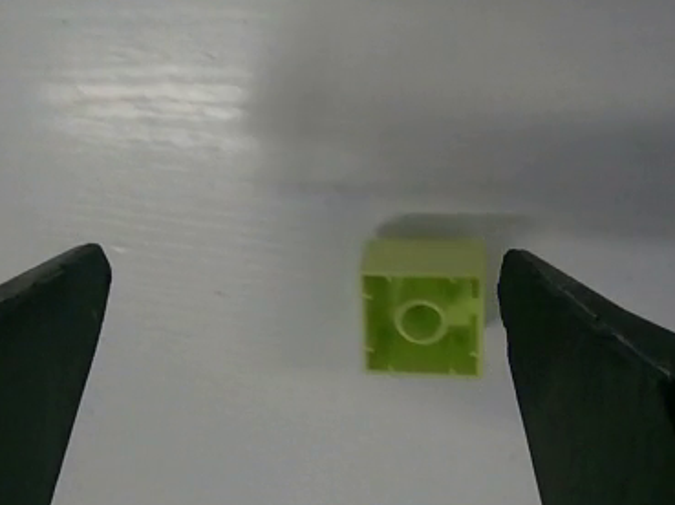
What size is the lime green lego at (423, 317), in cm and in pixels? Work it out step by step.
True span ≈ 3.4 cm
Edges: (423, 240), (423, 372)
Apparent span = 372 - 240 = 132 px
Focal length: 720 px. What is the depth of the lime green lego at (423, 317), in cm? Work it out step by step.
Distance from the camera = focal length · true span / apparent span = 720 · 3.4 / 132 = 18.5 cm
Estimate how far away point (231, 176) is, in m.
0.200
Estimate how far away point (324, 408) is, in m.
0.224
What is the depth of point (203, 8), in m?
0.184
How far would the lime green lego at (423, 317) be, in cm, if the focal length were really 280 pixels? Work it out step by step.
Distance from the camera = focal length · true span / apparent span = 280 · 3.4 / 132 = 7.2 cm
